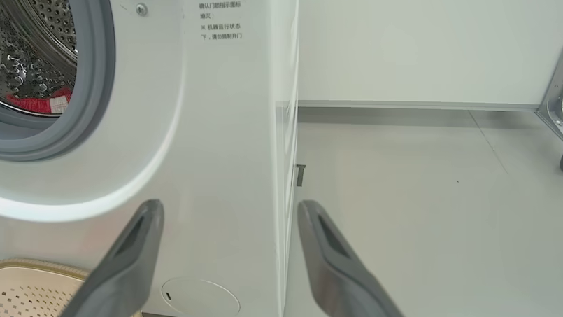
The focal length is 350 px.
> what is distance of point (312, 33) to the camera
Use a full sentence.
Point (312, 33) appears at a camera distance of 84 cm.
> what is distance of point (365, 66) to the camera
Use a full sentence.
Point (365, 66) appears at a camera distance of 88 cm.
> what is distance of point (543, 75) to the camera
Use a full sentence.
Point (543, 75) appears at a camera distance of 86 cm.
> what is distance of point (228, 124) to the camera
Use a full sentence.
Point (228, 124) appears at a camera distance of 27 cm.
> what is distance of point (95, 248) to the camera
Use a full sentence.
Point (95, 248) appears at a camera distance of 39 cm.
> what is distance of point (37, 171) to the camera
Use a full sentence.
Point (37, 171) appears at a camera distance of 35 cm.
